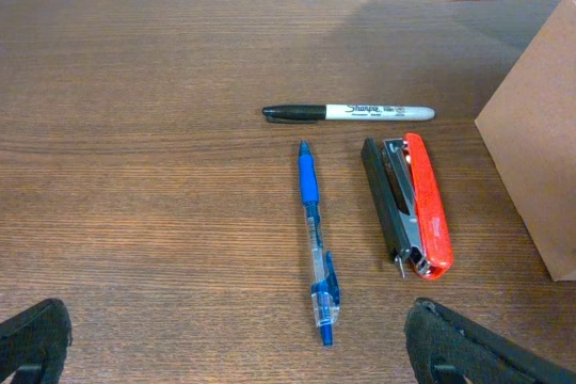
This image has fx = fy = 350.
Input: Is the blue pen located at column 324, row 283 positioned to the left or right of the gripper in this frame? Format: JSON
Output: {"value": "right"}
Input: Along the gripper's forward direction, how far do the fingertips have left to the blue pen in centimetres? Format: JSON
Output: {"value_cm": 8.7}
